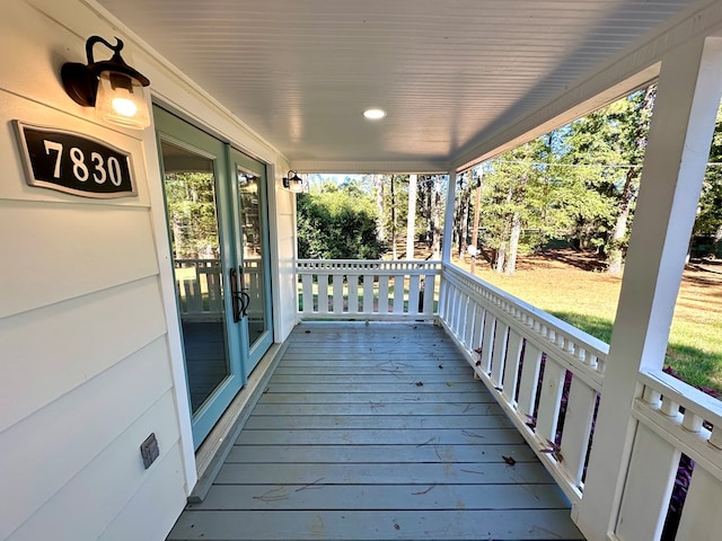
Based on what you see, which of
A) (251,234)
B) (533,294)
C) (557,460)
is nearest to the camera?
(557,460)

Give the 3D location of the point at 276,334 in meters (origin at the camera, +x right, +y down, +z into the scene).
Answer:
(-0.97, 0.74, 3.41)

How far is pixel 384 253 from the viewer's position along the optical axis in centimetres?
754

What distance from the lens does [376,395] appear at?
8.16 ft

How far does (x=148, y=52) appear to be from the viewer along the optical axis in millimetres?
1243

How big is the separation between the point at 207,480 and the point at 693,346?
14.6 ft

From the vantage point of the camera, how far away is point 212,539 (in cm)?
137

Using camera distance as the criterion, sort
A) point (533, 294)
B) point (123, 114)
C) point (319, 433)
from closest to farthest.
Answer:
point (123, 114) < point (319, 433) < point (533, 294)

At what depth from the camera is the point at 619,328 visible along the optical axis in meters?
1.19

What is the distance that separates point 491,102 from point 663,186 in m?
1.09

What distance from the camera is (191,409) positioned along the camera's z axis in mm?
1755

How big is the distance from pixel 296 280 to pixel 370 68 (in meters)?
3.05

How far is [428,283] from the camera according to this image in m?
4.10

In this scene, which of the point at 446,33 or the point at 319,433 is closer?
the point at 446,33

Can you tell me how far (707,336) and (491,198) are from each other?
19.8ft

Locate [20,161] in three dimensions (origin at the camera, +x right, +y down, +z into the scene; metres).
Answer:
(-0.89, -0.28, 0.77)

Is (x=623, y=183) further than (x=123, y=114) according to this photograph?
Yes

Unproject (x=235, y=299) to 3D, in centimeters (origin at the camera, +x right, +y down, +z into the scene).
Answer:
(-97, 22, 227)

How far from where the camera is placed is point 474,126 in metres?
2.29

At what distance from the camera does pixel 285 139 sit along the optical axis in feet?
9.09

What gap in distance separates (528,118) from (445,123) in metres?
0.55

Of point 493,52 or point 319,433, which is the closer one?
point 493,52

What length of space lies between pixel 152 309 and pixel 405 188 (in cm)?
953
